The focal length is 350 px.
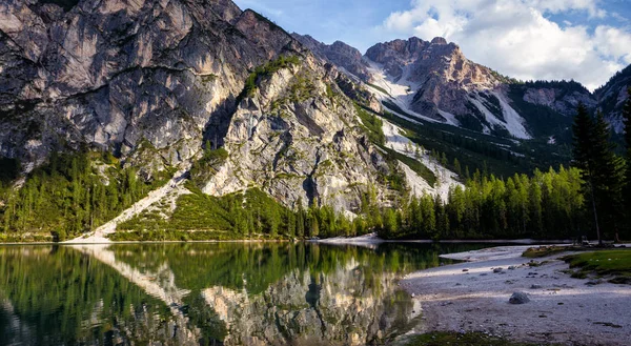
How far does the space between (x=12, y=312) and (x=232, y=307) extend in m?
19.6

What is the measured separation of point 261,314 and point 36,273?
48.2 meters

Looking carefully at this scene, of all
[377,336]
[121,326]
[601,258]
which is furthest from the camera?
[601,258]

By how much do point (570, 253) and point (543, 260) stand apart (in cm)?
343

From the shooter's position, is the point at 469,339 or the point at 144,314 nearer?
the point at 469,339

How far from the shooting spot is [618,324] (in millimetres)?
17781

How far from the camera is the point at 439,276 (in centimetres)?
4538

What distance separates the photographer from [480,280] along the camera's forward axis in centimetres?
3838

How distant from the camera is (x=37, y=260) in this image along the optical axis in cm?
7900

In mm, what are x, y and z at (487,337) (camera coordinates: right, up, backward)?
(9046, -8631, -18594)

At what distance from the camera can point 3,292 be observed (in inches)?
1606

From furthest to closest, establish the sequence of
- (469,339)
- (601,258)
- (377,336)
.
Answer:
(601,258), (377,336), (469,339)

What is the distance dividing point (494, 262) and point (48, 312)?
182 feet

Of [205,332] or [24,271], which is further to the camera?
[24,271]

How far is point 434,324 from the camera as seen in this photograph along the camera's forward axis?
23.1m

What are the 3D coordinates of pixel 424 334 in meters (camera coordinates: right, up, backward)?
(6.40, -9.52, -20.77)

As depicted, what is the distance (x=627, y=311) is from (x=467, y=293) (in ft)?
44.0

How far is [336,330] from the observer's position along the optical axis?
2441 cm

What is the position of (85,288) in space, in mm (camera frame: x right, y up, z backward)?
(-28243, -14218, -43438)

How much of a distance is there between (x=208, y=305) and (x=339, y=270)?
2894 centimetres

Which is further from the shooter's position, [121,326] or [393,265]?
[393,265]

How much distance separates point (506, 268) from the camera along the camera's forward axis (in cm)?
4419

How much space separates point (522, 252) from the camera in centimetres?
6203
